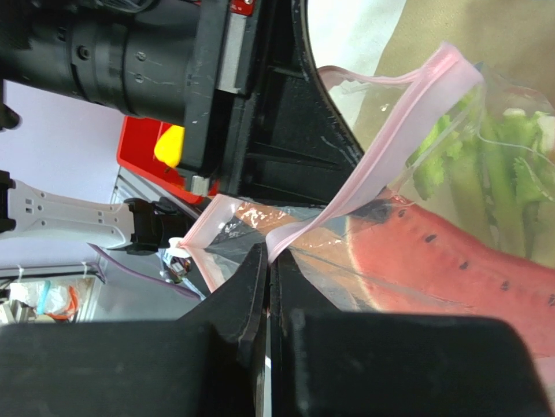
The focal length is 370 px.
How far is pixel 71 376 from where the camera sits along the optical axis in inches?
1.21

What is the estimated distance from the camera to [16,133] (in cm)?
70.1

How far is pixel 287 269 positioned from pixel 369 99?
0.734ft

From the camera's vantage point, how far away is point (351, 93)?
0.304m

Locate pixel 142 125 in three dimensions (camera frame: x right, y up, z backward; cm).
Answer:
(-27.7, 16.9, -75.4)

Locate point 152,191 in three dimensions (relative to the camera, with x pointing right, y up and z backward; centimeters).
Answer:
(-26.8, 3.6, -79.3)

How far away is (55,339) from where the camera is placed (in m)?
0.033

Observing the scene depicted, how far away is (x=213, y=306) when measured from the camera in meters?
0.085

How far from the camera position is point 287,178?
18.9cm

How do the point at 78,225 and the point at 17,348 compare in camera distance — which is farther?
the point at 78,225

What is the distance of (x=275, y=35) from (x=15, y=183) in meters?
0.389

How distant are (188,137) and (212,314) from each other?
96 millimetres

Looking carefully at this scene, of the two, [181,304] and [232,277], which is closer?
[232,277]

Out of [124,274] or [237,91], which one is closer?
[237,91]

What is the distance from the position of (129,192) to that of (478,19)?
0.776 m

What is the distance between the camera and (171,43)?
0.502 feet

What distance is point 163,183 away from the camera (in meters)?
0.643

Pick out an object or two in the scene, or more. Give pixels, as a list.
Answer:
- zipper (398, 143)
- slice (494, 269)
